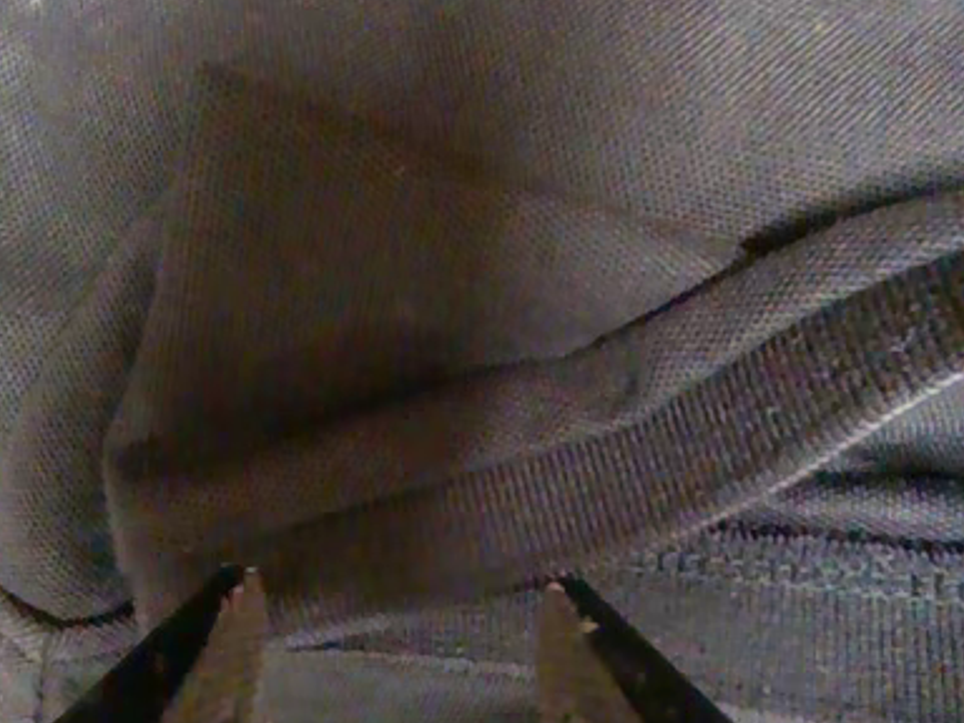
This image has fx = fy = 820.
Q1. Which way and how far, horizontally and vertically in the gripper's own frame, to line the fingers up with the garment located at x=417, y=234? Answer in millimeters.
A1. Right 2 mm, then up 35 mm.

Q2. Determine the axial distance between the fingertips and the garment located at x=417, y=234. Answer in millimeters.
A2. Approximately 31 mm.

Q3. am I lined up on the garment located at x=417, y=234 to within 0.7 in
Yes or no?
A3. no

